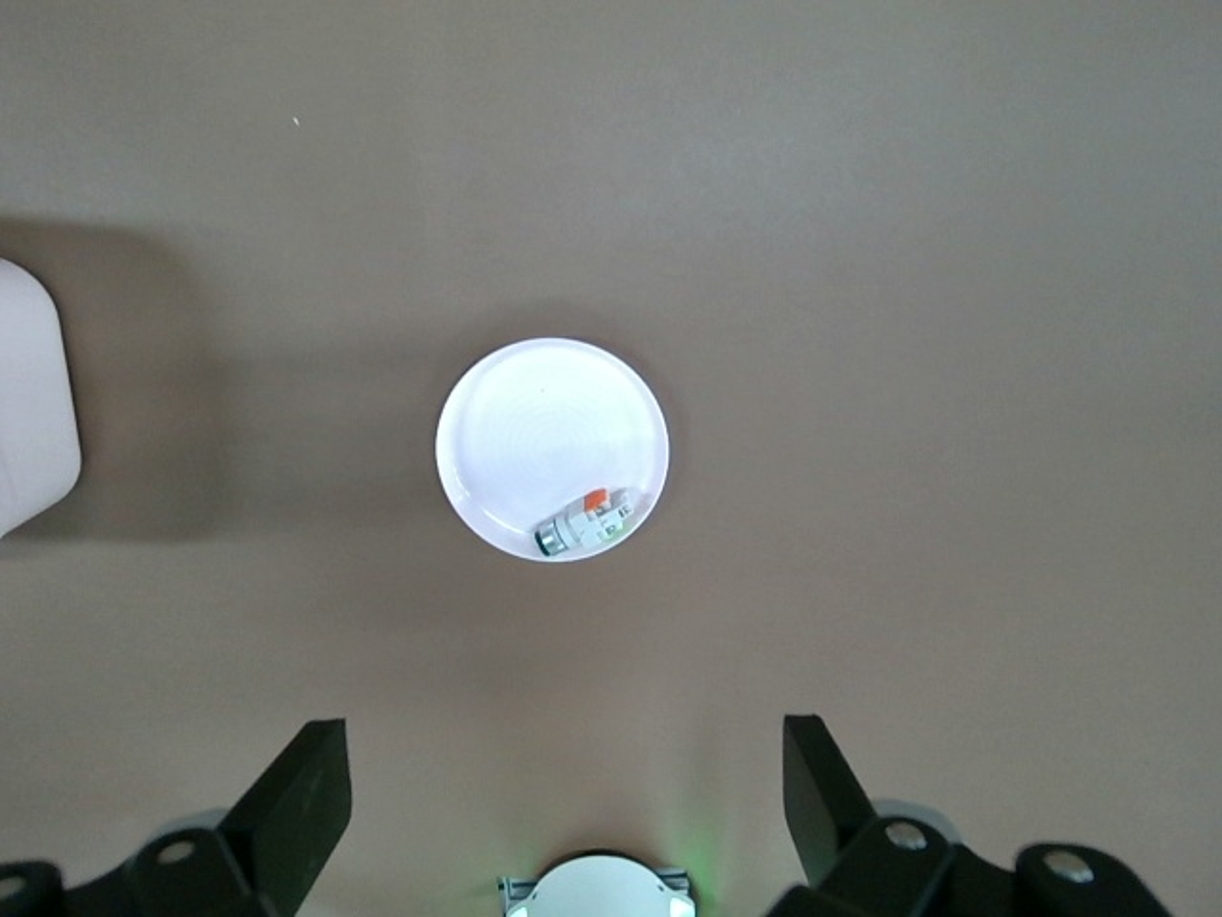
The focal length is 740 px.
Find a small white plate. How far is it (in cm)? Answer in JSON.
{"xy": [548, 421], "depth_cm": 59.3}
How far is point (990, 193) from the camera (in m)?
0.553
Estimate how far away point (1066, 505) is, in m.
0.628
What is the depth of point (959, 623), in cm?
65.9
